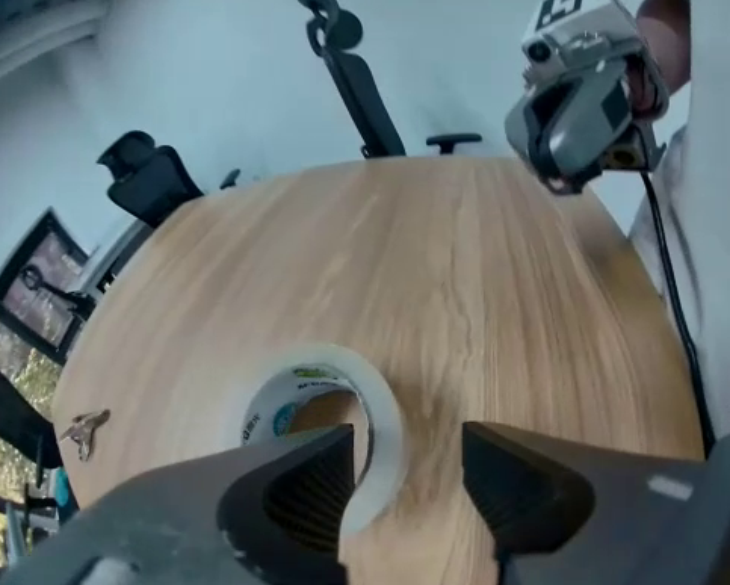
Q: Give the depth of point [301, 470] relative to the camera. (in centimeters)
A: About 5.5 centimeters.
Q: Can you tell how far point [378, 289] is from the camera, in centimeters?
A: About 20.3 centimeters.
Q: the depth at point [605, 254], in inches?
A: About 6.5 inches.
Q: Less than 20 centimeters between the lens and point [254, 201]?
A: No.
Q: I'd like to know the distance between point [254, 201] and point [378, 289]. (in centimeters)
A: About 38.7 centimeters.
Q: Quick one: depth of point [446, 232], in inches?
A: About 9.3 inches.
